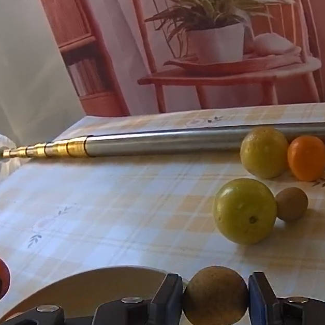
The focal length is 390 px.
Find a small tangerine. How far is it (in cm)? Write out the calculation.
Position in the image: (306, 156)
Edge pixels: (308, 135), (308, 181)
Size in the image = 181 - 135 = 46 px
True size ≈ 4.5 cm
Depth = focal length × true size / size in the image = 390 × 4.5 / 46 = 38.2 cm
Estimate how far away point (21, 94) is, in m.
1.425
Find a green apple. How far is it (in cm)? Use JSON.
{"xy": [243, 209], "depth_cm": 31.0}
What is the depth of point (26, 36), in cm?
132.3
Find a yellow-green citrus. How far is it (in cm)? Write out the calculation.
Position in the image: (263, 152)
Edge pixels: (239, 153), (287, 153)
Size in the image = 287 - 239 = 48 px
True size ≈ 4.9 cm
Depth = focal length × true size / size in the image = 390 × 4.9 / 48 = 39.8 cm
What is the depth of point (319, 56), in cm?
82.1
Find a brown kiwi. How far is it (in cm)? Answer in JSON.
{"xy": [216, 296], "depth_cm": 12.7}
